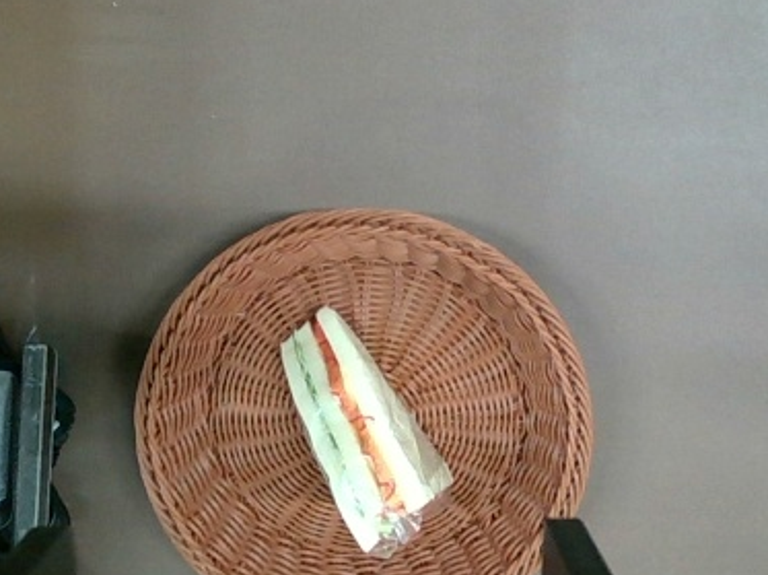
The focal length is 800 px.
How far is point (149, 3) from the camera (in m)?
0.516
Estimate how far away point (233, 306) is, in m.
0.524
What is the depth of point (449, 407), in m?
0.546
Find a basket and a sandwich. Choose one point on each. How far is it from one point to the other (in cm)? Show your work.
Basket: at (213, 475), depth ≈ 55.1 cm
Sandwich: at (361, 433), depth ≈ 46.4 cm
Offset across the image ≈ 11.8 cm
Depth offset = 55.1 - 46.4 = 8.7 cm
Total distance = √(offset across the image² + depth offset²) = √(11.8² + 8.7²) = 14.7 cm
